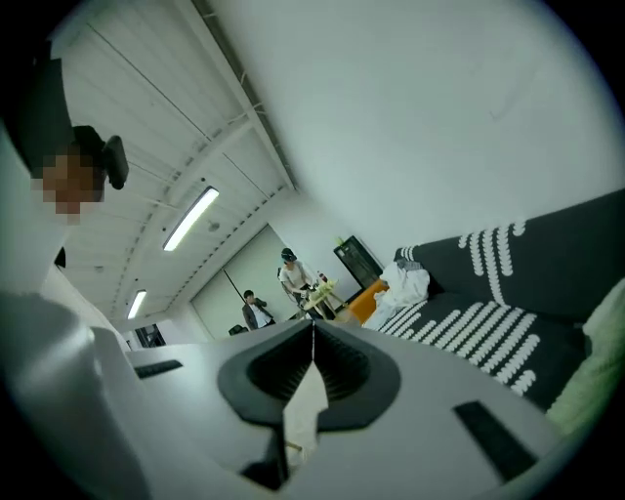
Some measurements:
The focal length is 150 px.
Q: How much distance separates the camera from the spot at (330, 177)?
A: Approximately 4.0 ft
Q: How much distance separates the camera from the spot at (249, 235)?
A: Approximately 8.1 ft
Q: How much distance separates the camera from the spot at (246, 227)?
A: Approximately 8.2 ft
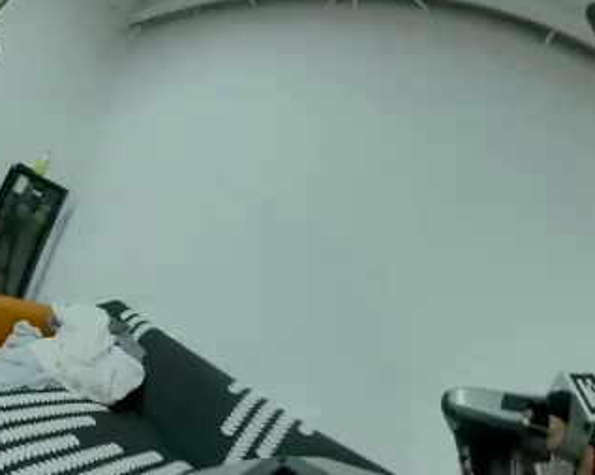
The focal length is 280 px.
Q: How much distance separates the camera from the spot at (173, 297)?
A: Approximately 3.1 ft
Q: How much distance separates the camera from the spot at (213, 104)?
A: Approximately 4.2 ft
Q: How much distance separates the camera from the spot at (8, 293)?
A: Approximately 3.3 ft
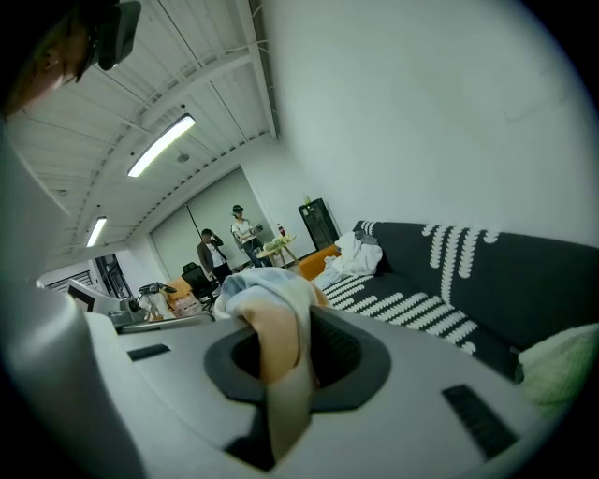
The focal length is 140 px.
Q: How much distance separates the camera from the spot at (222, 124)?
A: Approximately 4.8 ft
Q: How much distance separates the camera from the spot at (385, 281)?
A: Approximately 2.1 ft
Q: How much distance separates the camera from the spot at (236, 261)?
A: Approximately 7.6 ft
